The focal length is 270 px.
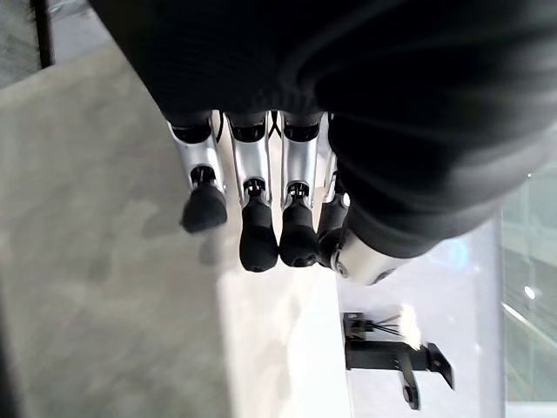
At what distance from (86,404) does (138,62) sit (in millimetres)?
232

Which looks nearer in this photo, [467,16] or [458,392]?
[467,16]

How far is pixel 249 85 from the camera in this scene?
0.066 m

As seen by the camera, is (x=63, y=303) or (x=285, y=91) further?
(x=63, y=303)

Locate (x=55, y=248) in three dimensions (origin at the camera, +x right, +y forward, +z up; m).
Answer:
(-0.147, 0.175, -0.015)

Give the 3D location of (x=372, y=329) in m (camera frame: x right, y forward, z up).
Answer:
(0.197, 0.620, -0.237)

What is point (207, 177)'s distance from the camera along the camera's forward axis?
127 mm

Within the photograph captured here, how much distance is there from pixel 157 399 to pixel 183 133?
0.168m

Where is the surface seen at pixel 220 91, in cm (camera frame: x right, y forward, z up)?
(-1.6, 7.0, 3.4)

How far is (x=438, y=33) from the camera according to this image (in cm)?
4.0

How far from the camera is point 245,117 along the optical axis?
0.110 meters

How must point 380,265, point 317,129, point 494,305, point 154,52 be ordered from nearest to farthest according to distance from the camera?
point 154,52 → point 380,265 → point 317,129 → point 494,305

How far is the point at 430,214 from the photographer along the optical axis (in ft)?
0.200

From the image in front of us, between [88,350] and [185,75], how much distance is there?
201 mm

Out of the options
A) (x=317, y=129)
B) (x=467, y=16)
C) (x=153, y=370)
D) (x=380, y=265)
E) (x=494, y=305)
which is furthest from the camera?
(x=494, y=305)

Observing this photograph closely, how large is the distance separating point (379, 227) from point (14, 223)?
0.790 ft

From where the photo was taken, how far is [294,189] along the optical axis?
14.2 centimetres

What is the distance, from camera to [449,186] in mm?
53

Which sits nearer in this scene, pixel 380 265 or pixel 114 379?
pixel 380 265

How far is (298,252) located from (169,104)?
0.250 feet

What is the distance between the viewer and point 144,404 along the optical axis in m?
0.179

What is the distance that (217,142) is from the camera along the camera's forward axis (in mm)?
128
